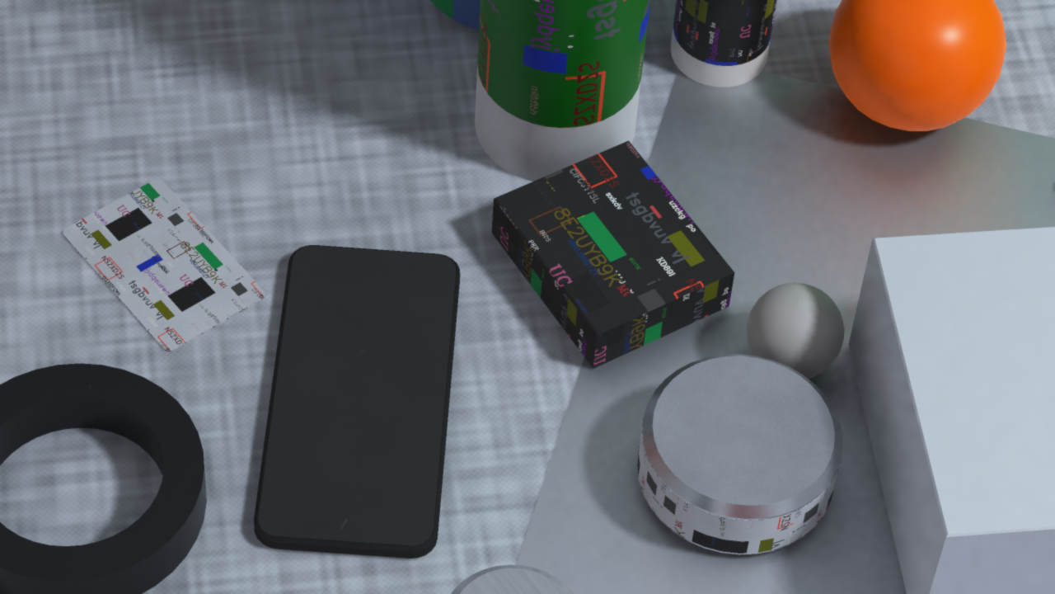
Question: Let me know the depth of the box near x=611, y=253. In centimetres, please. Leave out the unit.
Answer: 126.5

Question: How far is the ball near x=796, y=328 from where the picture was taken? In centimetres, please. Leave out the unit.
Answer: 122.7

Question: Let me know the depth of the phone near x=359, y=403. In centimetres, please. Leave out the unit.
Answer: 123.0

